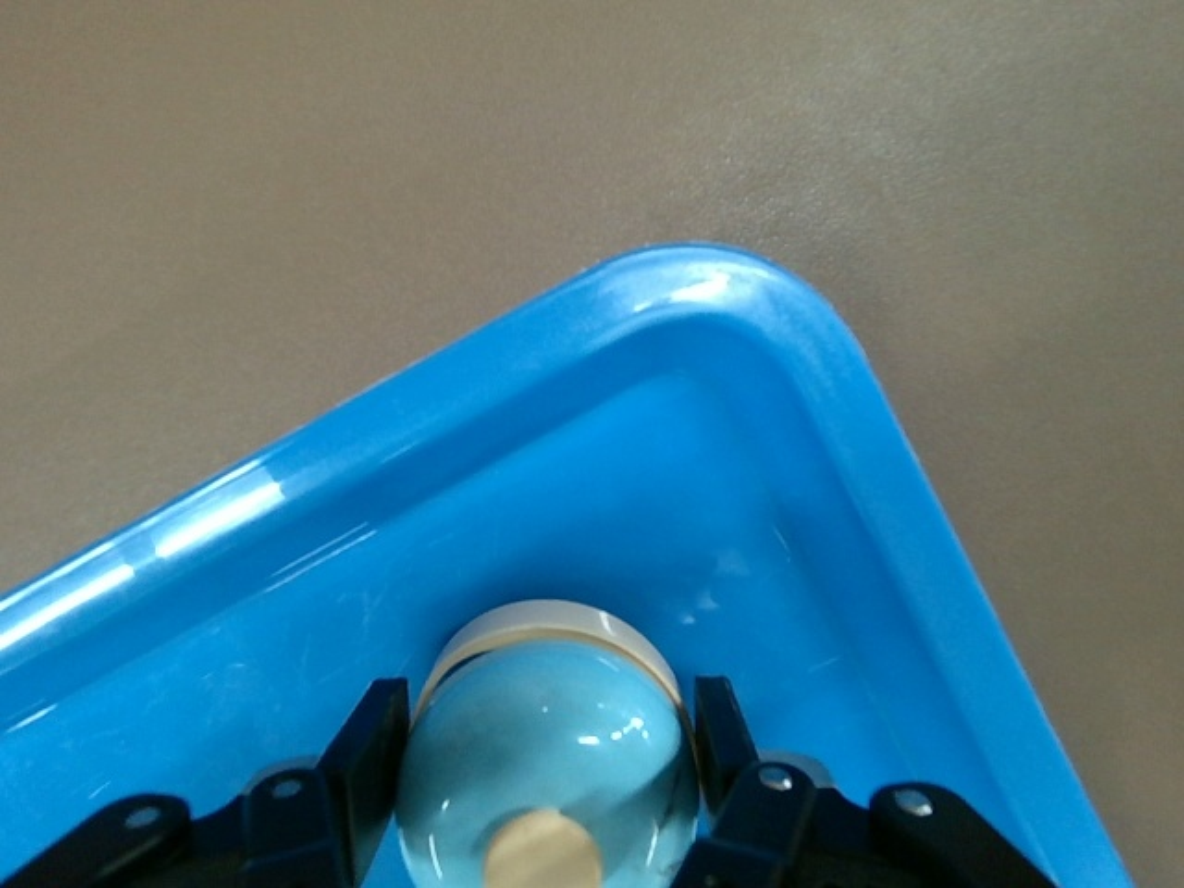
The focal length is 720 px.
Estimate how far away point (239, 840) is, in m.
0.105
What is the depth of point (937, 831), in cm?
9.7
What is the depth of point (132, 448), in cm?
16.5
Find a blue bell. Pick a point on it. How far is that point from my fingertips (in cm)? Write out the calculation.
Where the fingertips would meet: pixel (549, 707), depth ≈ 16.4 cm
Blue bell: pixel (546, 742), depth ≈ 12.2 cm
Ahead = object depth − fingertip depth = 12.2 − 16.4 = -4.2 cm
Right of the fingertips ≈ 0.2 cm
Down from the fingertips ≈ -0.9 cm
Total distance = √(ahead² + right² + down²) = √((-4.2)² + 0.2² + (-0.9)²) = 4.3 cm
